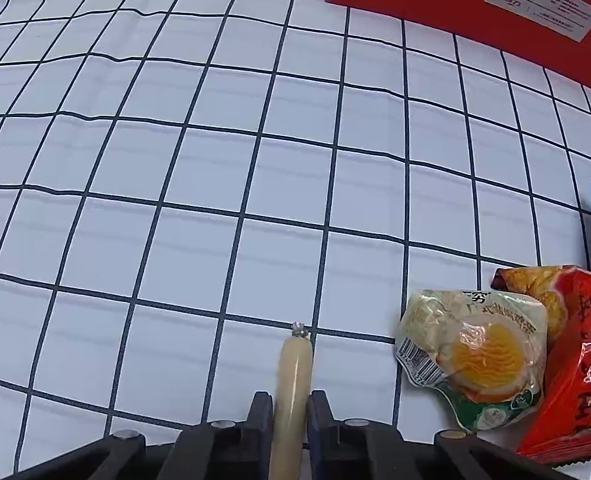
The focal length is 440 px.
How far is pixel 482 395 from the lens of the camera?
144mm

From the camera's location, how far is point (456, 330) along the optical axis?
0.489 ft

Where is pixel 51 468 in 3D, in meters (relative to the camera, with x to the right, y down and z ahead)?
(-0.048, 0.043, 0.067)

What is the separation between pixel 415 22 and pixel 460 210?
14.9 cm

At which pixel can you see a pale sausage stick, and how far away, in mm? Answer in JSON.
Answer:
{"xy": [294, 371], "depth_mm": 143}

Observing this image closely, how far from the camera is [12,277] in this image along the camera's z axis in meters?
0.168

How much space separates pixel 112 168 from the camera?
0.196 m

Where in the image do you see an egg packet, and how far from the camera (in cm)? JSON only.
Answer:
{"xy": [476, 359], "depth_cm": 14.4}

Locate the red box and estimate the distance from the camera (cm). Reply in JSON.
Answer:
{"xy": [500, 6], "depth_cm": 23.7}

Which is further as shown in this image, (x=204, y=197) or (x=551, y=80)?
(x=551, y=80)

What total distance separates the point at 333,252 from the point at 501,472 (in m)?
0.126

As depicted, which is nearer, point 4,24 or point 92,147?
point 92,147

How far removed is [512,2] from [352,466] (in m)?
0.280

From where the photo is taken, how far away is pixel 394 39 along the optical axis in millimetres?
257

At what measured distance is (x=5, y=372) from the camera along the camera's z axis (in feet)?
0.492

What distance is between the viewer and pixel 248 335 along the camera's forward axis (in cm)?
17.0

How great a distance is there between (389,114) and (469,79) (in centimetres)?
7.2

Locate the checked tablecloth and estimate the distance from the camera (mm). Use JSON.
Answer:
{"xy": [152, 153], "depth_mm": 201}

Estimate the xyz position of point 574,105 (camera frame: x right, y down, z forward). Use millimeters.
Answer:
(199, -103, 260)

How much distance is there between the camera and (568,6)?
216 millimetres

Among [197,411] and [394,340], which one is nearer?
[197,411]
